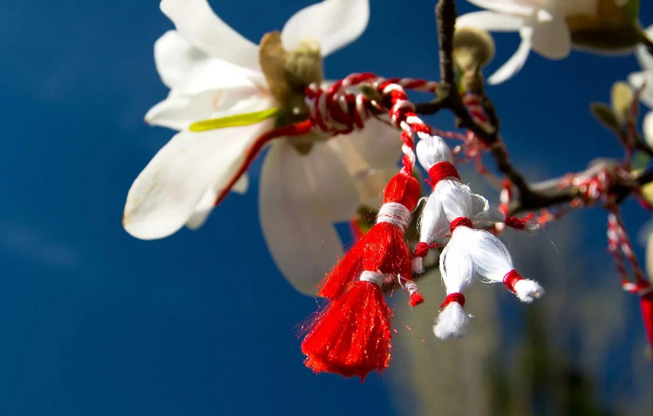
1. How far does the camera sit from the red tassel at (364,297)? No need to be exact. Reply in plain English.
About 21 centimeters.
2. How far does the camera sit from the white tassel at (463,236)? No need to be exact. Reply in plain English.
About 21 centimeters.
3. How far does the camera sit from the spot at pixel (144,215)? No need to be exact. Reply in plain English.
About 29 centimeters.
